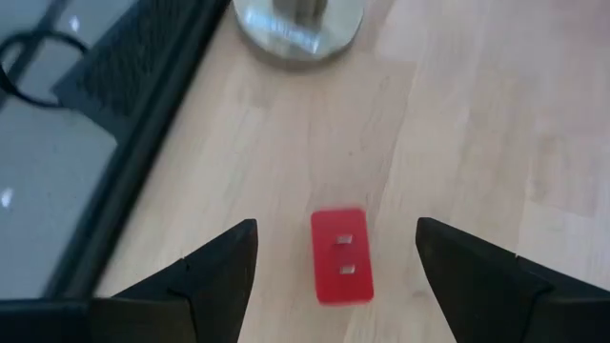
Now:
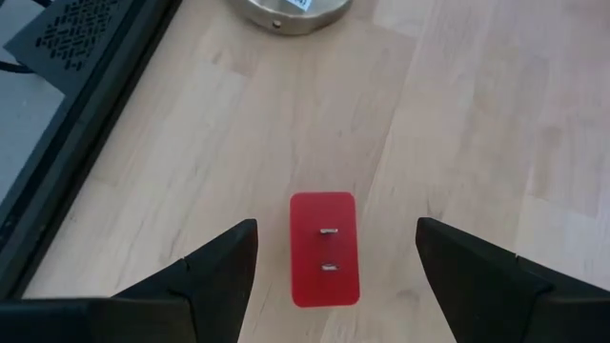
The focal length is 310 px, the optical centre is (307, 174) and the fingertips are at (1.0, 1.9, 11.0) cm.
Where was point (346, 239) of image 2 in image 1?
[359, 247]
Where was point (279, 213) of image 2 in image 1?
[302, 227]
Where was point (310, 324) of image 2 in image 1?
[334, 322]
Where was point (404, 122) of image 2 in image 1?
[408, 139]
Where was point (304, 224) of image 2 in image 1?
[323, 235]
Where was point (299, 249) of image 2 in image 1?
[320, 256]
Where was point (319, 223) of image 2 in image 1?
[336, 235]
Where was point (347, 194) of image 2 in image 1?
[358, 210]
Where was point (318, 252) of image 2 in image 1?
[336, 259]
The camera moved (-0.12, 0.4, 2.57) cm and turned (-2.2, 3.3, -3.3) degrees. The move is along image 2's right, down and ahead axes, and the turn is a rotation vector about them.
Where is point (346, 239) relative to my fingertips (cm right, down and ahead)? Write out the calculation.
In image 1: (359, 247)
Lens distortion: small
Without the rotation = (359, 247) rotated by (2.2, -3.3, 3.3) degrees = (337, 236)
Parallax in x = 337 − 346 = -9 px, too small to triangulate
Depth by eye ≈ 12.3 cm
Right of the camera = (x − centre x) × depth / focal length = (346 − 307) × 12.3 / 310 = 1.5 cm
Down from the camera = (y − centre y) × depth / focal length = (239 − 174) × 12.3 / 310 = 2.6 cm
Offset = (right, down, depth) − fingertips = (1.5, 2.6, 12.3) − (1.0, 1.9, 11.0) = (0.5, 0.7, 1.3) cm
Between the fingers? maybe
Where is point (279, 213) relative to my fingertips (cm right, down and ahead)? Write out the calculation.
In image 1: (302, 227)
Lens distortion: small
Without the rotation = (302, 227) rotated by (2.2, -3.3, 3.3) degrees = (281, 214)
Parallax in x = 281 − 279 = 2 px, too small to triangulate
Depth by eye ≈ 17.9 cm
Right of the camera = (x − centre x) × depth / focal length = (279 − 307) × 17.9 / 310 = -1.6 cm
Down from the camera = (y − centre y) × depth / focal length = (213 − 174) × 17.9 / 310 = 2.3 cm
Offset = (right, down, depth) − fingertips = (-1.6, 2.3, 17.9) − (1.0, 1.9, 11.0) = (-2.6, 0.4, 6.9) cm
Between the fingers? no
